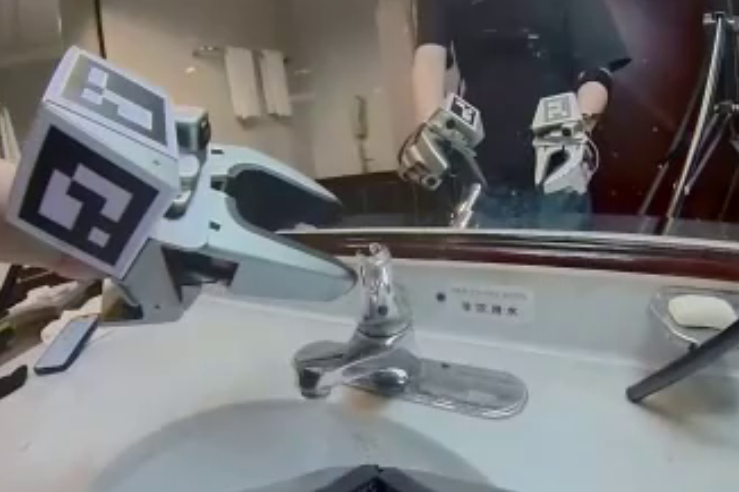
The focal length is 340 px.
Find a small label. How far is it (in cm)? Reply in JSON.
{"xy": [486, 304], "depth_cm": 37.5}
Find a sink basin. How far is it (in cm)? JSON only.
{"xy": [214, 452], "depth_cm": 31.3}
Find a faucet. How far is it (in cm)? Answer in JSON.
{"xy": [381, 359], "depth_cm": 30.1}
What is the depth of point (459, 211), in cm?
48.0
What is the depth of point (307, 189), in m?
0.246
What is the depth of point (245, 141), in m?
1.595
